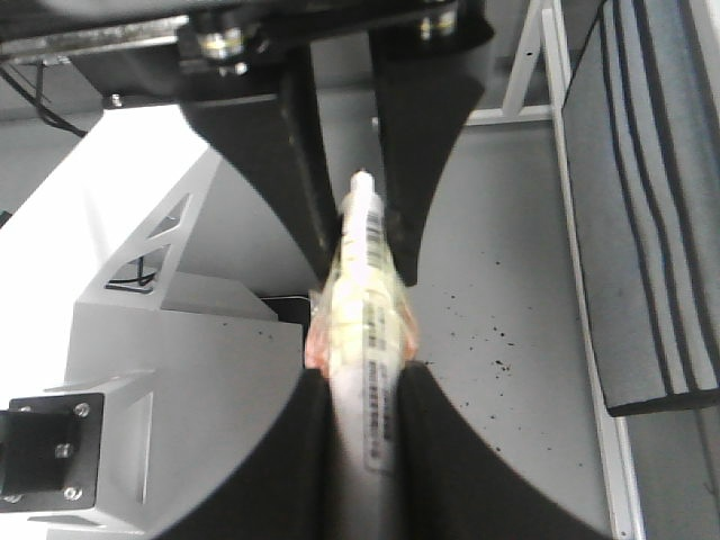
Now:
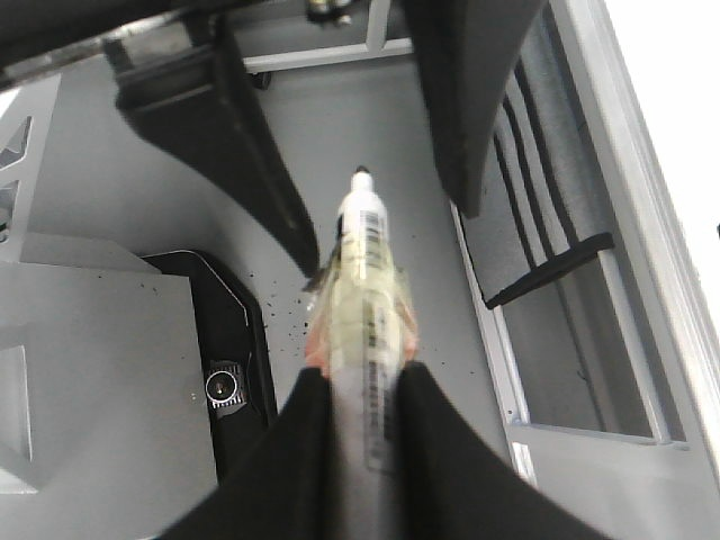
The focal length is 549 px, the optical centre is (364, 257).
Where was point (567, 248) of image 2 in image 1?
[714, 385]
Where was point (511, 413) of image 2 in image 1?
[625, 535]
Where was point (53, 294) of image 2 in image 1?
[183, 341]
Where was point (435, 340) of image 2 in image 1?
[543, 423]
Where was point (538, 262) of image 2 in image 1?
[677, 390]
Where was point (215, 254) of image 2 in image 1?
hidden
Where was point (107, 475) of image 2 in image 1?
hidden
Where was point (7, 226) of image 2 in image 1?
[154, 278]
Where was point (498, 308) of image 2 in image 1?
[622, 419]
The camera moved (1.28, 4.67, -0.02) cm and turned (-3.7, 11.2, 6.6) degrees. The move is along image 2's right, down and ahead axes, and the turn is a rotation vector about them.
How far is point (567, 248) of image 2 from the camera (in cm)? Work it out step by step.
In image 1: (714, 385)
Lens distortion: small
Corrected for the turn = (714, 385) rotated by (3.7, -11.2, -6.6) degrees = (585, 307)
Disparity in y = 307 − 248 = 59 px
Pixels from centre = 307 − 257 = 50 px
Depth = (focal length × move down − pixels from centre × move ahead) ÷ disparity = (549 × 4.67 − 50 × (-0.02)) ÷ 59 = (2563.83 − (-1)) ÷ 59 = 2564.83 ÷ 59 = 43.5 cm
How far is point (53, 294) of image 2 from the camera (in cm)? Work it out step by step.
In image 1: (183, 341)
Lens distortion: small
Corrected for the turn = (183, 341) rotated by (3.7, -11.2, -6.6) degrees = (67, 339)
Disparity in y = 339 − 294 = 45 px
Pixels from centre = 339 − 257 = 82 px
Depth = (focal length × move down − pixels from centre × move ahead) ÷ disparity = (549 × 4.67 − 82 × (-0.02)) ÷ 45 = (2563.83 − (-1.64)) ÷ 45 = 2565.47 ÷ 45 = 57.0 cm
